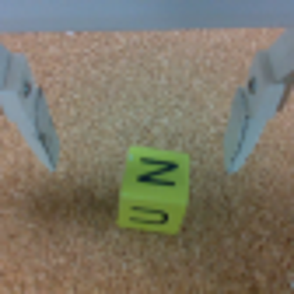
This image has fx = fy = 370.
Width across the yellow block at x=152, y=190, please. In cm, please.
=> 3.2 centimeters
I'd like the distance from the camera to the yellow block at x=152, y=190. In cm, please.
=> 18.7 centimeters
